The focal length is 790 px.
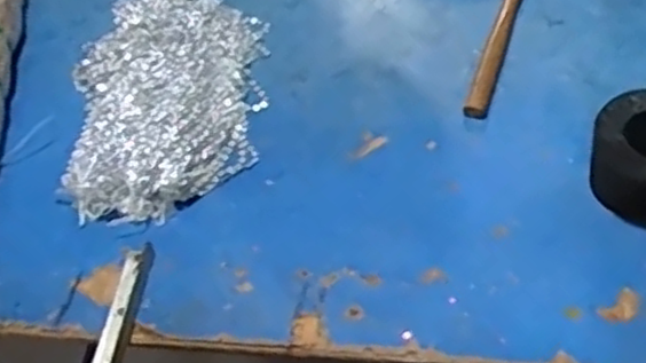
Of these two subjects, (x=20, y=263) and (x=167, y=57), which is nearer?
(x=20, y=263)

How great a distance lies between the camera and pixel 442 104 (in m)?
0.929

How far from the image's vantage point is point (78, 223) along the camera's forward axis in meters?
0.865

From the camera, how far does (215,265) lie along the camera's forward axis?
2.661ft

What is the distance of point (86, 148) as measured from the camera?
915mm

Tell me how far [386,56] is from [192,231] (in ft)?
1.124

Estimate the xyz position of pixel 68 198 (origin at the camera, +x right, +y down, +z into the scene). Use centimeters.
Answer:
(-28.5, 1.9, 88.3)

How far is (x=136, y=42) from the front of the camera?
1.012 meters

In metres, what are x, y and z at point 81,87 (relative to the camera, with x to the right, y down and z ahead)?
(-0.301, -0.117, 0.987)

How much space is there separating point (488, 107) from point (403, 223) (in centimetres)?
19.1

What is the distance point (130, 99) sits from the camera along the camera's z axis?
0.945 metres

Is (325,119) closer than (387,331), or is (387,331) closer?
(387,331)

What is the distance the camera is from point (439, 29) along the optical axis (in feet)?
3.295

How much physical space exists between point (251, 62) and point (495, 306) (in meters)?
0.442

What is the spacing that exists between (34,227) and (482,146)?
0.505 metres

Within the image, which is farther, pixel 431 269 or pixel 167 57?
pixel 167 57

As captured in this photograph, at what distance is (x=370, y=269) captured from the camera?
2.596ft

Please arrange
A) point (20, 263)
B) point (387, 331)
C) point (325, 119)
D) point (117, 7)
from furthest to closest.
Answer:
point (117, 7) > point (325, 119) > point (20, 263) > point (387, 331)

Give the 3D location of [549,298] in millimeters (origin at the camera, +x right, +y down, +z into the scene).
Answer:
(216, 112, 752)

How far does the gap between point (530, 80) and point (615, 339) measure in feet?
1.134

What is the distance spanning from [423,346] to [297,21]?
507 millimetres

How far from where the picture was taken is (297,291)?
2.563 feet

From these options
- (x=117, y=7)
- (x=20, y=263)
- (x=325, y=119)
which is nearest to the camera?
(x=20, y=263)
